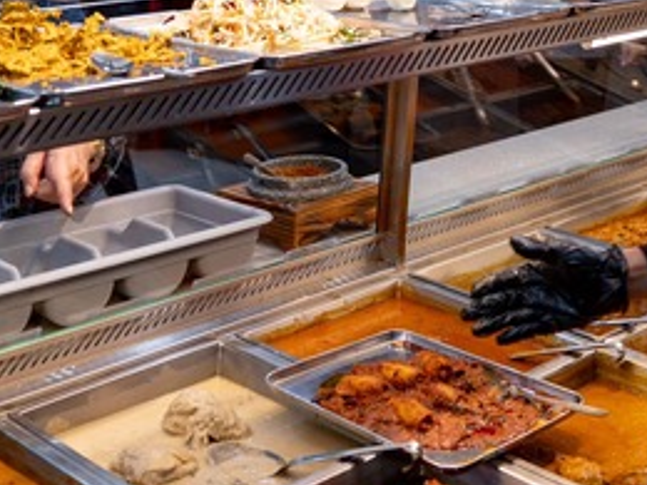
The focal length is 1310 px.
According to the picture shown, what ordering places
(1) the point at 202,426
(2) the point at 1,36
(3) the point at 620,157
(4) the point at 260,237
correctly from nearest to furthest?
(2) the point at 1,36 < (1) the point at 202,426 < (4) the point at 260,237 < (3) the point at 620,157

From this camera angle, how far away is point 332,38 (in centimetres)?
236

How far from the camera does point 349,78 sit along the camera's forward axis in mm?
2324

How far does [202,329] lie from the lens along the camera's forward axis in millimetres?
2804

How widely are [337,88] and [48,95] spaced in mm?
620

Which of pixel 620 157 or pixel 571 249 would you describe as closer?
pixel 571 249

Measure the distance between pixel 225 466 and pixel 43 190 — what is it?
0.86m

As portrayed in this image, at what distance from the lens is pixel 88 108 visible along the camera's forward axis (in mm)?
1911

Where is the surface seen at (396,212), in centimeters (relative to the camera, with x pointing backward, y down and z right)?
(-315, -7, 18)

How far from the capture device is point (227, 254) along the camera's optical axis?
2791 mm

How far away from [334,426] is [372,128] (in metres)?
1.76

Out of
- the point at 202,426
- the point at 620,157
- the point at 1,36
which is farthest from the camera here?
the point at 620,157

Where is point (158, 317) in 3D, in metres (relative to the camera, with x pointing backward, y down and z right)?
(-2.72, 0.15, -0.34)

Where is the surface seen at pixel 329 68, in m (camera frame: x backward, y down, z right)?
(-2.28, -0.30, 0.01)

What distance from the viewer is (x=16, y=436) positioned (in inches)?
93.7

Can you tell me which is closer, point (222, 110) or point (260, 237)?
point (222, 110)

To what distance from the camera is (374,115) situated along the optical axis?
4.29 metres

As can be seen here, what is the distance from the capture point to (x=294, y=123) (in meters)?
4.80

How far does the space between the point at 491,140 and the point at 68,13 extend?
7.00 feet

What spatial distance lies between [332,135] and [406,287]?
1.34 metres

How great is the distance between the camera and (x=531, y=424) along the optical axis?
2.49 metres

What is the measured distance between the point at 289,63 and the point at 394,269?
108cm

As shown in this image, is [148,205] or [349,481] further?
[148,205]
